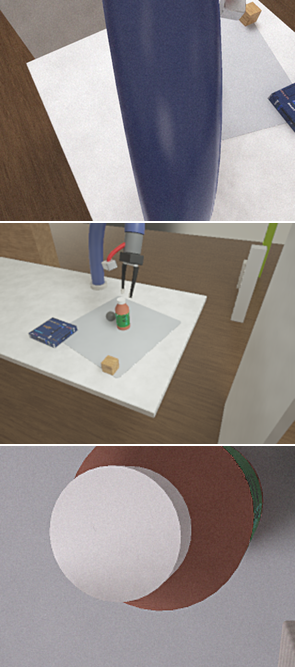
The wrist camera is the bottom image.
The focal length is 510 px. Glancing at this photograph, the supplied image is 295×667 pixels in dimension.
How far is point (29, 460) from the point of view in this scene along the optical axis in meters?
0.250

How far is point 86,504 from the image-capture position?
0.113 m

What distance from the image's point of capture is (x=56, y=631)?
26.2cm

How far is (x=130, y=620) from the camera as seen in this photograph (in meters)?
0.251
